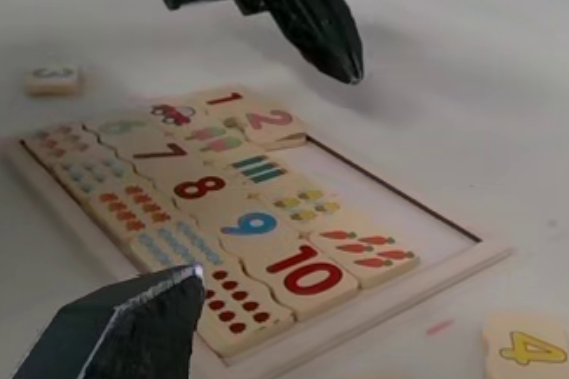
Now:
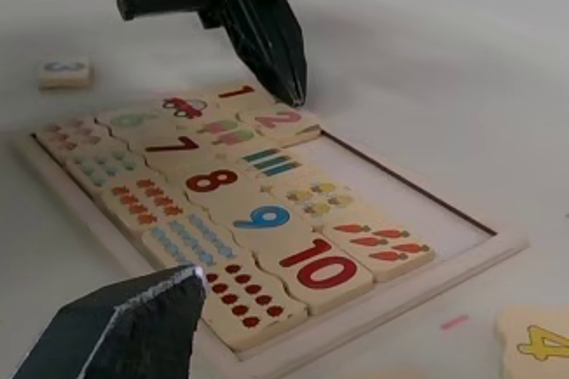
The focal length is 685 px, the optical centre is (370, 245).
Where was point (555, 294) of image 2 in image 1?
[538, 300]
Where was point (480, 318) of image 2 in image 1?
[464, 324]
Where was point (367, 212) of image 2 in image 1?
[353, 218]
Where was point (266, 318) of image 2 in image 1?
[252, 324]
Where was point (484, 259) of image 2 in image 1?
[469, 265]
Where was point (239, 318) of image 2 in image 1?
[226, 324]
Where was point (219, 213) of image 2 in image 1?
[206, 220]
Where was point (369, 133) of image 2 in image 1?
[356, 140]
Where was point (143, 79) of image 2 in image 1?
[132, 85]
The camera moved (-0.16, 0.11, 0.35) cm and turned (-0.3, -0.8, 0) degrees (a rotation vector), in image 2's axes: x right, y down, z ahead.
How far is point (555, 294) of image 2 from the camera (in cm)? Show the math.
Match in image 1: (538, 300)
Lens distortion: small
Without the rotation = (538, 300) rotated by (0.3, 0.8, 0) degrees = (548, 297)
Disparity in x = 548 - 555 = -7 px, too small to triangulate
Estimated depth ≈ 23.5 cm
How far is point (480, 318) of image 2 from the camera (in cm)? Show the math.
Match in image 1: (464, 324)
Lens distortion: small
Without the rotation = (464, 324) rotated by (0.3, 0.8, 0) degrees = (474, 321)
Disparity in x = 474 - 480 = -6 px, too small to triangulate
Estimated depth ≈ 22.2 cm
